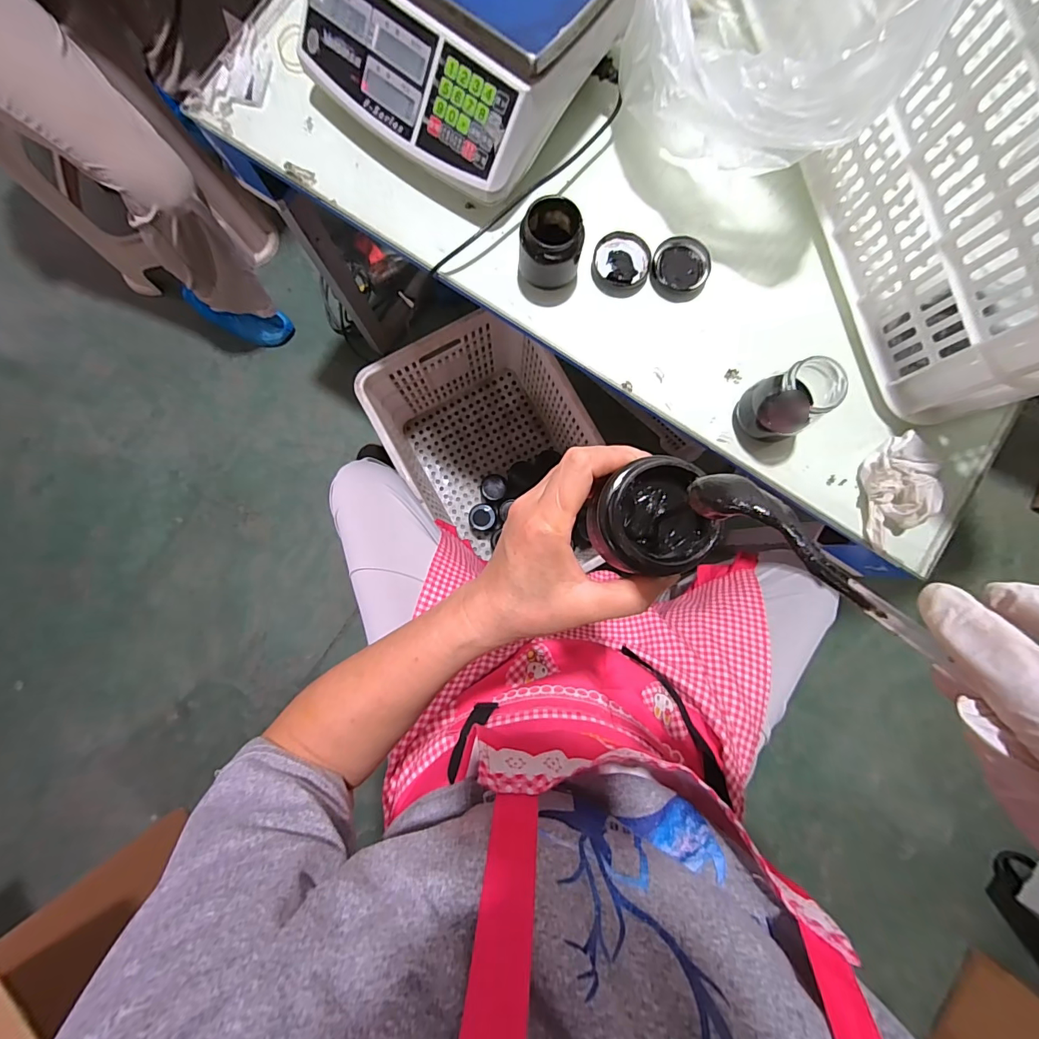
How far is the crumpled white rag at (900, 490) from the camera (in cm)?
46.9
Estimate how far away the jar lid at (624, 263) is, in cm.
50.3
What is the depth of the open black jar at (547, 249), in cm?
47.1
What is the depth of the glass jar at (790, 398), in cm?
44.9
